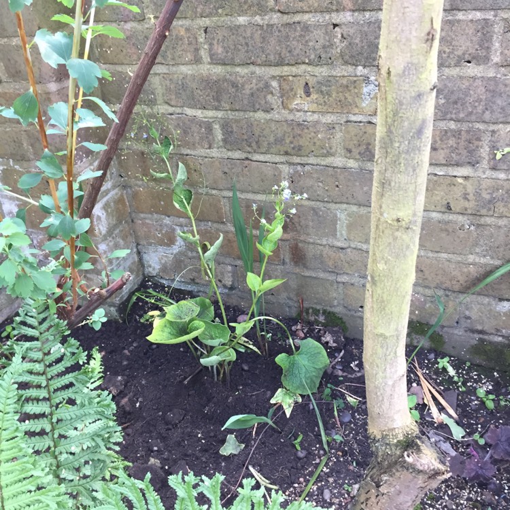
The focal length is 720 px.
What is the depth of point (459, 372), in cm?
121.6
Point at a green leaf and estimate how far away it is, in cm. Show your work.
Pixel: (303, 367)
Opposite edges: (290, 390), (318, 343)
Size in the image = √((318 - 290)² + (390 - 343)²) = 55 px
Actual size ≈ 8.8 cm
Distance from the camera = focal length · actual size / size in the image = 720 · 8.8 / 55 = 115.2 cm
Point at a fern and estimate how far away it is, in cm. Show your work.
Pixel: (64, 406)
Opposite edges: (28, 300), (95, 500)
Size in the image = √((95 - 28)² + (500 - 300)²) = 211 px
Actual size ≈ 26.4 cm
Distance from the camera = focal length · actual size / size in the image = 720 · 26.4 / 211 = 90.1 cm
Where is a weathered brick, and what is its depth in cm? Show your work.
Pixel: (451, 46)
Opposite edges: (339, 43), (491, 42)
Size in the image = √((491 - 339)² + (43 - 42)²) = 152 px
Actual size ≈ 21.2 cm
Distance from the camera = focal length · actual size / size in the image = 720 · 21.2 / 152 = 100.4 cm
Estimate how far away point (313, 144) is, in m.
1.132
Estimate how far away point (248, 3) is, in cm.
105.6
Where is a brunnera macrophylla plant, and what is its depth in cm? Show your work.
Pixel: (200, 309)
Opposite edges: (149, 121), (227, 376)
Size in the image = √((227 - 149)² + (376 - 121)²) = 267 px
Actual size ≈ 42.2 cm
Distance from the camera = focal length · actual size / size in the image = 720 · 42.2 / 267 = 113.8 cm
